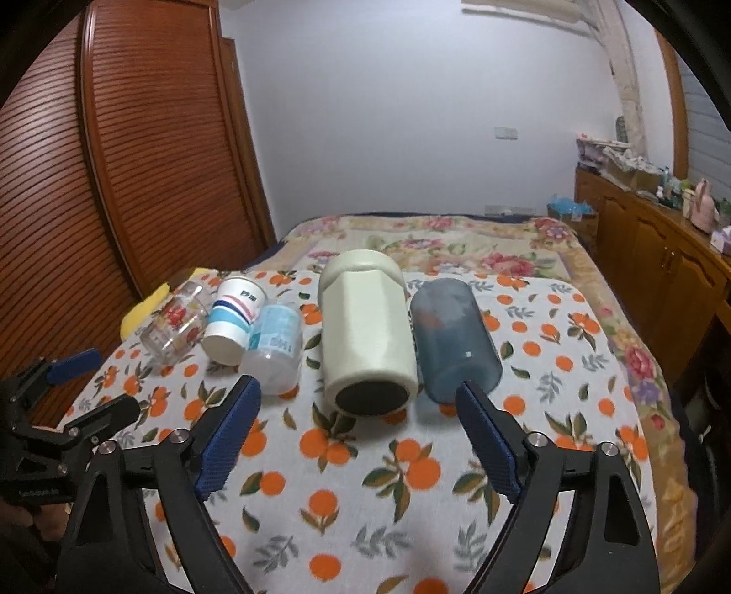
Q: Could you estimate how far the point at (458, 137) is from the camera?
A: Approximately 1646mm
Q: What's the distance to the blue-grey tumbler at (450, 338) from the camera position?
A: Approximately 199mm
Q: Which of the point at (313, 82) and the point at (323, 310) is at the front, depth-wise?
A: The point at (323, 310)
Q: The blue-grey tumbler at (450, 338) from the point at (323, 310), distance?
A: Approximately 108mm
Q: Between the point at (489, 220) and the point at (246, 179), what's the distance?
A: Approximately 1191mm
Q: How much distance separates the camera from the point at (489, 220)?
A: Approximately 1220mm
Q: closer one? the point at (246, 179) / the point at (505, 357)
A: The point at (505, 357)
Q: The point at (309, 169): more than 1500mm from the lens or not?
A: Yes
